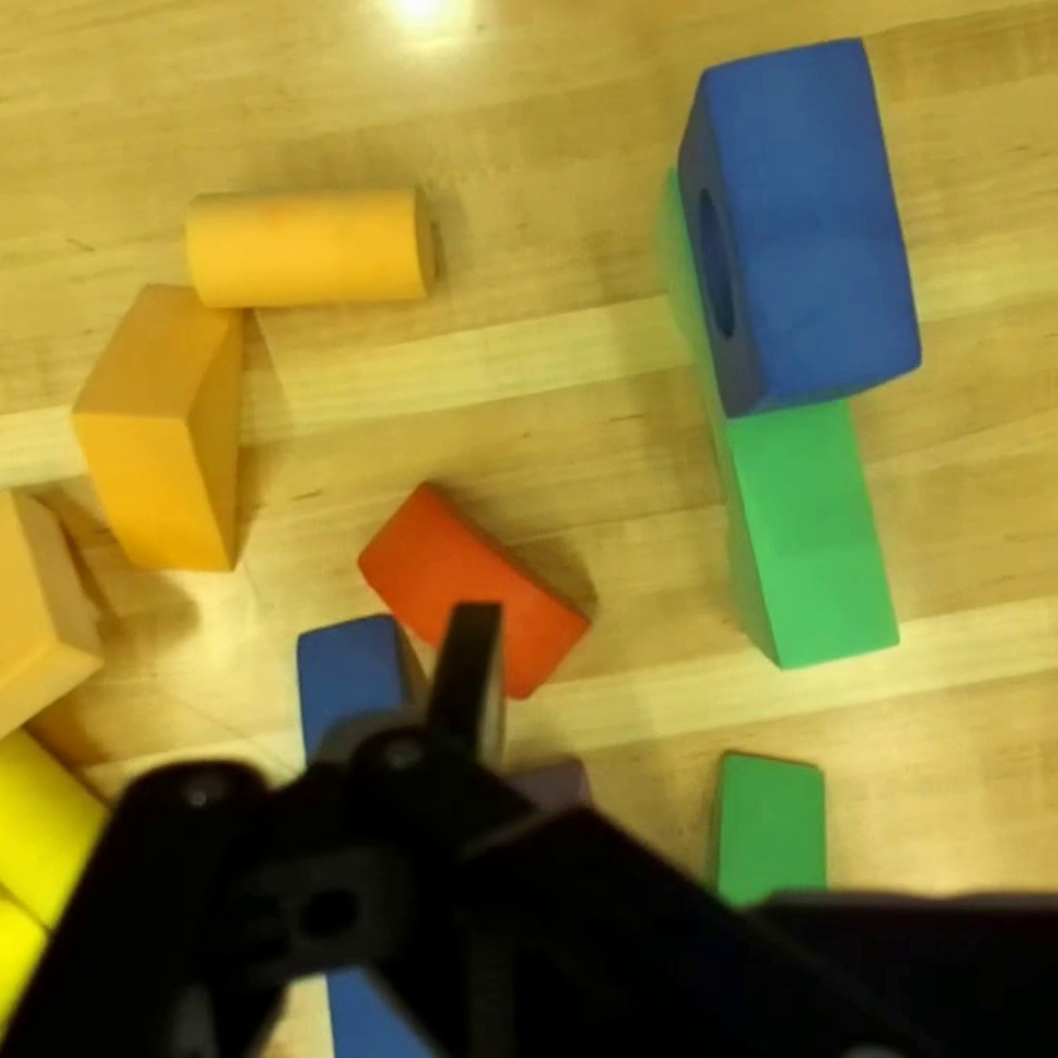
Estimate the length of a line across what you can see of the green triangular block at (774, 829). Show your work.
Real span ≈ 3.8 cm
Endpoints: (713, 829), (825, 829)
Span in the image = 825 - 713 = 112 px
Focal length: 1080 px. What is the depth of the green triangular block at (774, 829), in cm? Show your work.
Distance from the camera = focal length · real span / span in the image = 1080 · 3.8 / 112 = 36.6 cm
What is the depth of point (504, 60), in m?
0.39
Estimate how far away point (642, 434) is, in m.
0.39
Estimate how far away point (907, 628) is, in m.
0.39
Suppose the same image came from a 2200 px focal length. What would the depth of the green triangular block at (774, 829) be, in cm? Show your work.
Distance from the camera = focal length · real span / span in the image = 2200 · 3.8 / 112 = 74.6 cm
